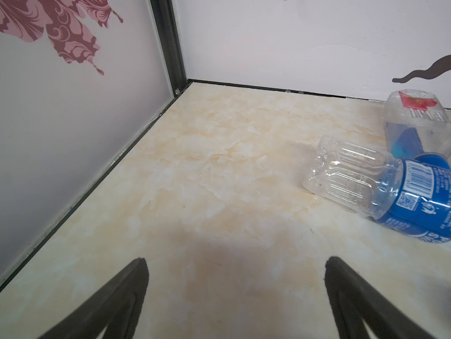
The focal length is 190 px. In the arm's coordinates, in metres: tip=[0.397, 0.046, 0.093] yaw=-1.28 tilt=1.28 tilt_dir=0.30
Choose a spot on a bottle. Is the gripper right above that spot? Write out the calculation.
Bottle: pixel (416, 197)
Where the gripper would land: (235, 310)
Gap right in the image ~ 0.152 m
Gap up in the image ~ 0.060 m
Image right, in the arm's axes = (cos(yaw), sin(yaw)) = (cos(-1.28), sin(-1.28)) = (0.287, -0.958)
Image up, in the arm's axes = (-sin(yaw), cos(yaw)) = (0.958, 0.287)
Move = gap right * image right + gap up * image up = 0.152 * (0.287, -0.958) + 0.060 * (0.958, 0.287) = (0.101, -0.128) m
Goal = tip + move = (0.397, 0.046) + (0.101, -0.128) = (0.498, -0.082) m
Length of the move = sqrt(0.101**2 + (-0.128)**2) = 0.163 m
Lined up (within 0.02 m)? 0.163 >= 0.02, so no
